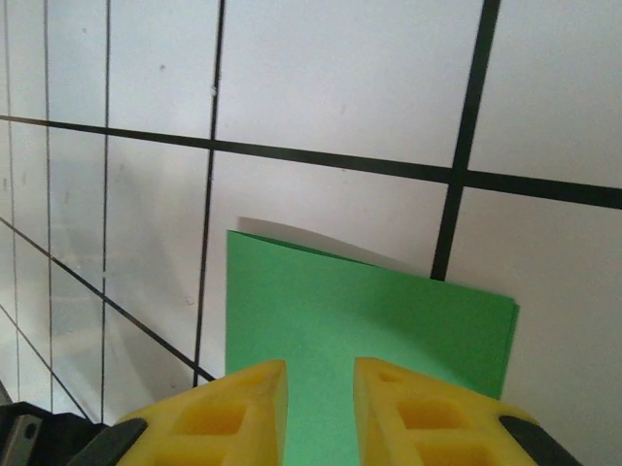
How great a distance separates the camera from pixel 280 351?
13.7cm

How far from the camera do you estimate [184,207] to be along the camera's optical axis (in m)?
0.171

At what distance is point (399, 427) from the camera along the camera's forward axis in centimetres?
6.1

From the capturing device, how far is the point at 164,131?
177 mm

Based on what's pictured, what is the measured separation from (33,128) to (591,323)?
36.8 centimetres

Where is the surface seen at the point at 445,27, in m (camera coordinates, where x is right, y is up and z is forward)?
(0.033, 0.051, 0.092)

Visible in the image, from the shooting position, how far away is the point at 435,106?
95 mm

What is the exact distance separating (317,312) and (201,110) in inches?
3.76

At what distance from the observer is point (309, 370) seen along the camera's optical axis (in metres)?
0.128

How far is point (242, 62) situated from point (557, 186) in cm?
11.1

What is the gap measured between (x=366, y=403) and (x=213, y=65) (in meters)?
0.135

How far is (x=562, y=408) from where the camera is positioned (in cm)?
8.3

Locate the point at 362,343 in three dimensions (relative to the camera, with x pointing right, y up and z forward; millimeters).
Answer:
(15, -32, 115)

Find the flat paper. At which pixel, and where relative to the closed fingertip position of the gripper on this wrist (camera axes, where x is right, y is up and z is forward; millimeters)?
[369,321], offset (15, 10, 20)

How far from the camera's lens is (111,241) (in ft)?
0.731

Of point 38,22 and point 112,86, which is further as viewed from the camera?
point 38,22

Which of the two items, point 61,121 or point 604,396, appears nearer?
point 604,396

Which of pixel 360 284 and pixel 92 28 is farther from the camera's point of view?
pixel 92 28
